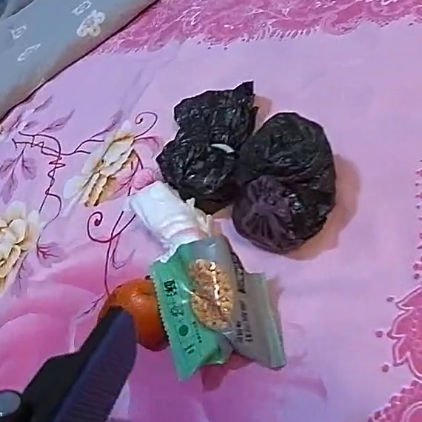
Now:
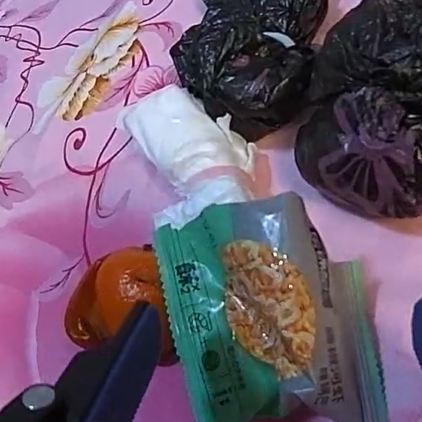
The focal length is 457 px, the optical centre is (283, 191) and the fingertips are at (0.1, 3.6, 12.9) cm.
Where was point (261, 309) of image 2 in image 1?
[206, 294]
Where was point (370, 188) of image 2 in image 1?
[268, 232]
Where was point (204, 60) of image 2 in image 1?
[176, 165]
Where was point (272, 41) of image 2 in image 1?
[218, 150]
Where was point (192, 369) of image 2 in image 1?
[173, 336]
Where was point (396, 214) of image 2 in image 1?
[286, 246]
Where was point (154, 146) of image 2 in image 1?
[148, 219]
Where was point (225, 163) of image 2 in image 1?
[191, 226]
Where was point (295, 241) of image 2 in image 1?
[222, 257]
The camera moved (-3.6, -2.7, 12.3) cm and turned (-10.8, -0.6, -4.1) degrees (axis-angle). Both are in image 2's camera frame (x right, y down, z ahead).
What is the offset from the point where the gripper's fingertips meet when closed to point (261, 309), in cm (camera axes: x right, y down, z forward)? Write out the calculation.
In image 1: (206, 294)
Lens distortion: small
With the camera's turn undone = (206, 294) rotated by (10.8, 0.6, 4.1) degrees = (209, 201)
Shift in y = 201 − 309 = -108 px
Pixels from centre = 201 − 191 = 10 px
Depth = (focal length × move down − pixels from centre × move ahead) ÷ shift = (457 × (-2.7) − 10 × 12.3) ÷ (-108) = (-1233.9 − 123) ÷ (-108) = -1356.9 ÷ (-108) = 12.6 cm
Right of the camera = (x − centre x) × depth ÷ focal length = (261 − 283) × 12.6 ÷ 457 = -0.6 cm
Down from the camera = (y − centre y) × depth ÷ focal length = (309 − 191) × 12.6 ÷ 457 = 3.3 cm
Offset = (right, down, depth) − fingertips = (-0.6, 3.3, 12.6) − (0.1, 3.6, 12.9) = (-0.7, -0.3, -0.3) cm
Between the fingers? yes
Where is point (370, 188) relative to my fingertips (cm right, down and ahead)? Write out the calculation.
In image 1: (268, 232)
Lens distortion: small
With the camera's turn undone = (268, 232) rotated by (10.8, 0.6, 4.1) degrees = (273, 145)
Shift in x = 273 − 370 = -97 px
Pixels from centre = 273 − 283 = -10 px
Depth = (focal length × move right − pixels from centre × move ahead) ÷ shift = (457 × (-3.6) − (-10) × 12.3) ÷ (-97) = (-1645.2 − (-123)) ÷ (-97) = -1522.2 ÷ (-97) = 15.7 cm
Right of the camera = (x − centre x) × depth ÷ focal length = (370 − 283) × 15.7 ÷ 457 = 3.0 cm
Down from the camera = (y − centre y) × depth ÷ focal length = (188 − 191) × 15.7 ÷ 457 = -0.1 cm
Offset = (right, down, depth) − fingertips = (3.0, -0.1, 15.7) − (0.1, 3.6, 12.9) = (2.9, -3.7, 2.8) cm
Between the fingers? no
